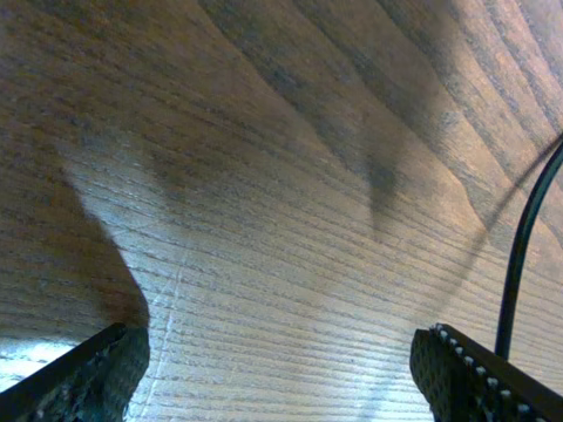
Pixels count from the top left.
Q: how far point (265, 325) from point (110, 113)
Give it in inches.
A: 3
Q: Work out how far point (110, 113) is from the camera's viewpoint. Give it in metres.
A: 0.08
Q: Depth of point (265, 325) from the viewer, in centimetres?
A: 12
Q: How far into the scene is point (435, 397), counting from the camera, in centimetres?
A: 9
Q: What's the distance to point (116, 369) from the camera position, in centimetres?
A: 8
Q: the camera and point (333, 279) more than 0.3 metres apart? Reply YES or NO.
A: NO
